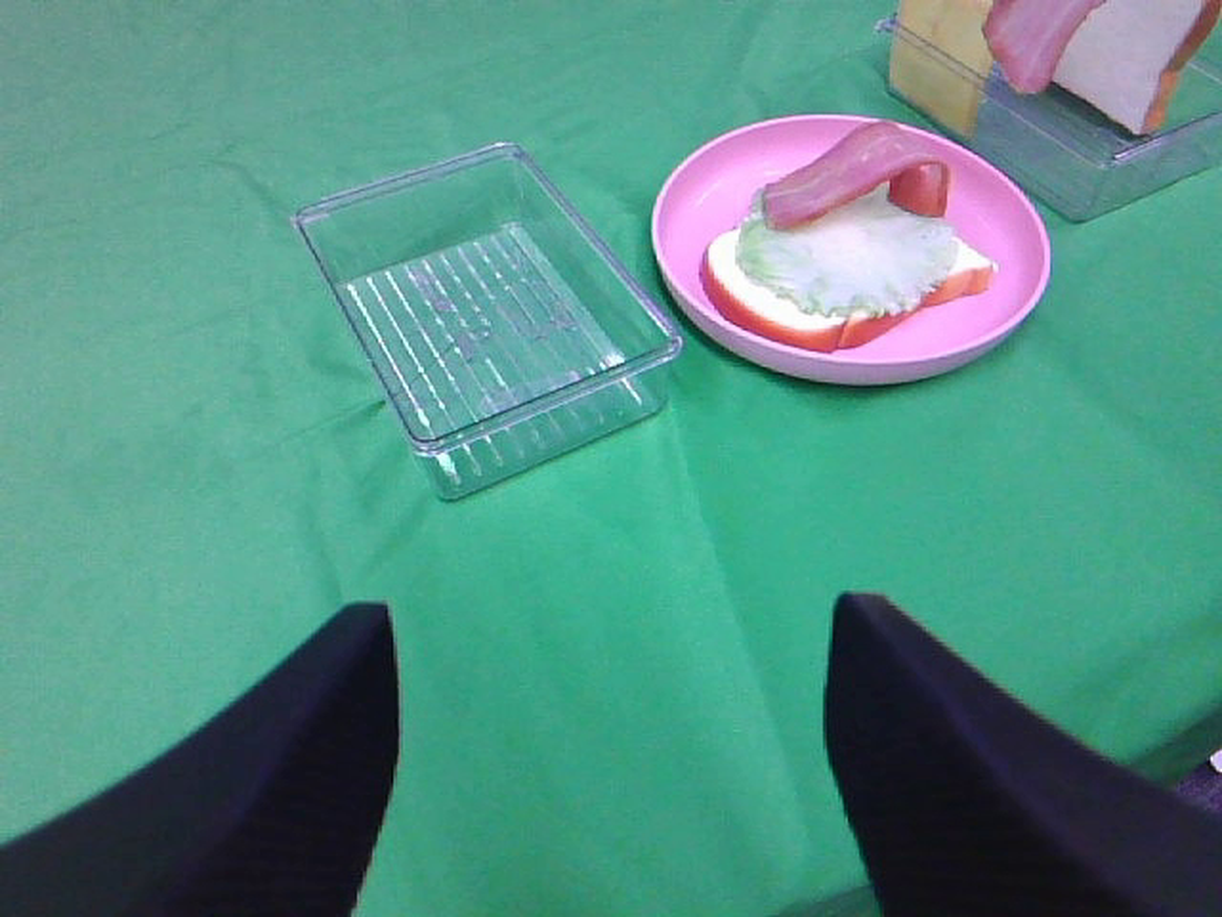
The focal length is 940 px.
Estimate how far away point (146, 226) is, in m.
0.575
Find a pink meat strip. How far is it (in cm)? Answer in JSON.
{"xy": [875, 153], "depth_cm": 50.8}
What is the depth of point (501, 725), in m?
0.368
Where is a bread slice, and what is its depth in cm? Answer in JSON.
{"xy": [749, 304], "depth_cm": 48.9}
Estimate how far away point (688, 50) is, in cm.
69.7
